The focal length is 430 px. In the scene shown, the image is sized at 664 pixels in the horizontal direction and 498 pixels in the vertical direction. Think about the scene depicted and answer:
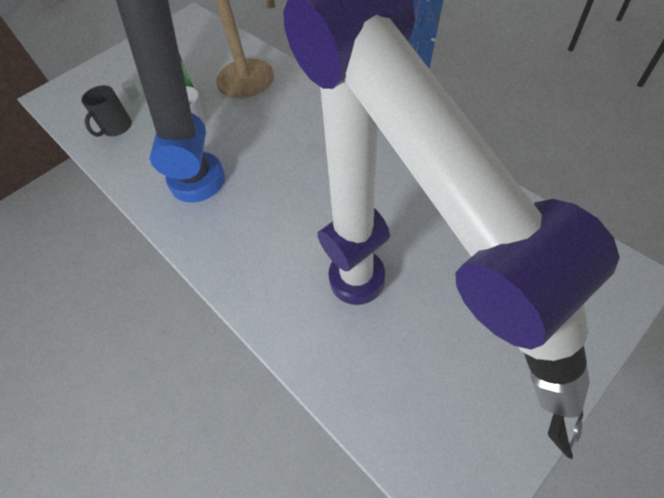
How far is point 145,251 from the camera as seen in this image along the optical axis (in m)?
1.75

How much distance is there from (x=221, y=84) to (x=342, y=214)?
69.1 cm

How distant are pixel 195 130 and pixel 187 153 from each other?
5.8cm

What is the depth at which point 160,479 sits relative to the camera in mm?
1293

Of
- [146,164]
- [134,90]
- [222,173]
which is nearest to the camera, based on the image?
[222,173]

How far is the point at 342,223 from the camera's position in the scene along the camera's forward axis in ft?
1.86

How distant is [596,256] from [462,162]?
10.4 cm

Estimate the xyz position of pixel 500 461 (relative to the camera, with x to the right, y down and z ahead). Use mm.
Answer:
(227, 288, 585)

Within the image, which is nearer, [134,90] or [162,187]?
[162,187]

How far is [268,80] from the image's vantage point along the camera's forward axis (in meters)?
1.05

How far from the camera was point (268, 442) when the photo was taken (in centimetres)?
132.1

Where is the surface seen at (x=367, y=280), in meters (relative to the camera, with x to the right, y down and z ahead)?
(0.057, 0.051, 0.705)

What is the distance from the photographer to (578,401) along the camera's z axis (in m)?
0.37

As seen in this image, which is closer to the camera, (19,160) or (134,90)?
(134,90)

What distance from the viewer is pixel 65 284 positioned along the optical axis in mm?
1700

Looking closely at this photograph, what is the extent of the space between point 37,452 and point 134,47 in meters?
1.35

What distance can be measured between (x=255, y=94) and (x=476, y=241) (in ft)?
2.88

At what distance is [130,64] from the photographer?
1168 millimetres

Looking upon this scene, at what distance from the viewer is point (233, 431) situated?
4.425 ft

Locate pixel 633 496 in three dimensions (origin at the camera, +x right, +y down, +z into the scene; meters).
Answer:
(0.812, 0.667, 1.167)

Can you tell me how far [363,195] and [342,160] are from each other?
6.8 cm

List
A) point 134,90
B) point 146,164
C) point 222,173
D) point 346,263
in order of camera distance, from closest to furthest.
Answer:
point 346,263
point 222,173
point 146,164
point 134,90

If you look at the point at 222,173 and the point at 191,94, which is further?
the point at 191,94
